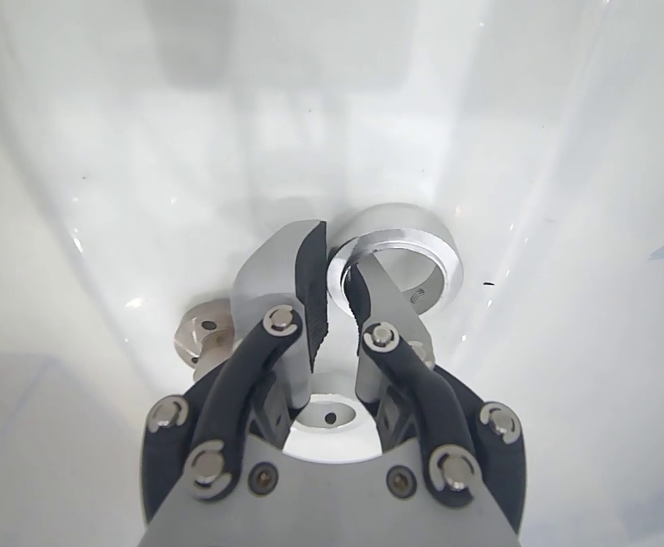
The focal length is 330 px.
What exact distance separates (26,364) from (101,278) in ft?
0.291

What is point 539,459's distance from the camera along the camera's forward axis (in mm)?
300

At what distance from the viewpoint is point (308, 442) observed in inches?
9.46

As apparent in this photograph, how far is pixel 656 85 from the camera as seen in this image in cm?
8.8

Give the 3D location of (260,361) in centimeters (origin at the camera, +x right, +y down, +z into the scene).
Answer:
(-1.7, 2.1, 8.0)

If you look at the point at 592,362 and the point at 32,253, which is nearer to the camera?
the point at 32,253

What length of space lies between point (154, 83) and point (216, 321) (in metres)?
0.093

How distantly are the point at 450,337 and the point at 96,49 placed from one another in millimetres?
178

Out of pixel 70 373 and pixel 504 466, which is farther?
pixel 70 373

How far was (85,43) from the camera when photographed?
0.255 ft

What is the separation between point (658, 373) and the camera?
0.208 m

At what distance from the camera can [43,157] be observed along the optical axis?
99 millimetres

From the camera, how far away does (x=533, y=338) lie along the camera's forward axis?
0.170m

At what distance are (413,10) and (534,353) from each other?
0.580 feet

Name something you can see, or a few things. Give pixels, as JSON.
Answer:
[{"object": "metal ring", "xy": [406, 244]}]

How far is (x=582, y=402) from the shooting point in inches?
8.88

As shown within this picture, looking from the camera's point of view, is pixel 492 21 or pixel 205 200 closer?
pixel 492 21

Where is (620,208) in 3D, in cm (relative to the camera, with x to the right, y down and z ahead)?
(10.9, -2.4, 11.7)
